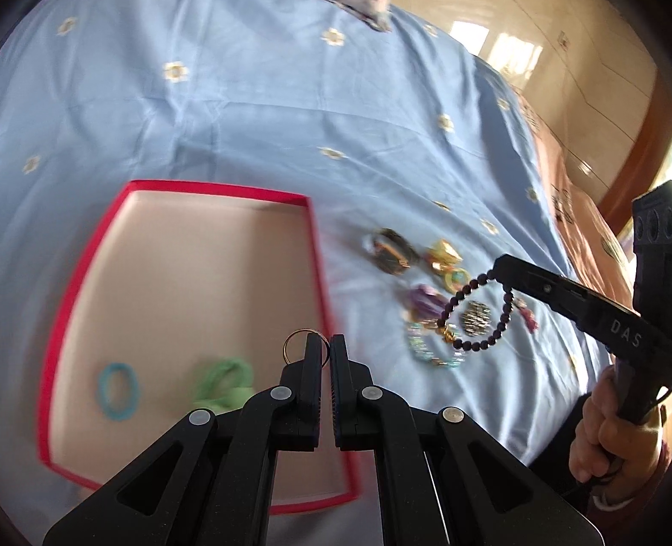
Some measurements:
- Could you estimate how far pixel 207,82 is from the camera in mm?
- 332mm
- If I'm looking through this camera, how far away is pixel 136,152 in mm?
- 295mm
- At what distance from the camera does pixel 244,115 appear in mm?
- 384mm
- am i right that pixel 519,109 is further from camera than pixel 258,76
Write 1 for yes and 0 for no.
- 1
